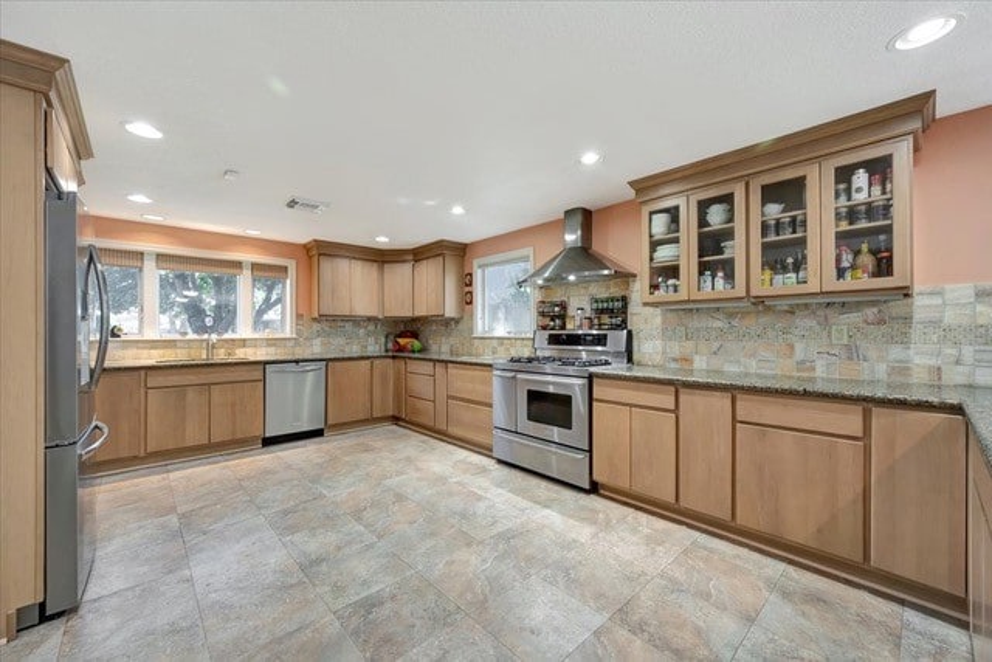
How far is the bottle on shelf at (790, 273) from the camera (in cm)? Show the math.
Endpoints: (789, 256), (789, 286)
Physical size ≈ 18.1 cm
Size in the image = 286 - 256 = 30 px
Focal length ≈ 410 px
Distance from the camera = focal length · physical size / size in the image = 410 · 18.1 / 30 = 247.4 cm
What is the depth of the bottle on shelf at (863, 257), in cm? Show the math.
Endpoints: (865, 240), (865, 278)
Physical size ≈ 20.8 cm
Size in the image = 278 - 240 = 38 px
Distance from the camera = focal length · physical size / size in the image = 410 · 20.8 / 38 = 224.4 cm
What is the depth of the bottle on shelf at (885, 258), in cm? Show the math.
Endpoints: (884, 233), (885, 277)
Physical size ≈ 23.2 cm
Size in the image = √((885 - 884)² + (277 - 233)²) = 44 px
Distance from the camera = focal length · physical size / size in the image = 410 · 23.2 / 44 = 216.2 cm
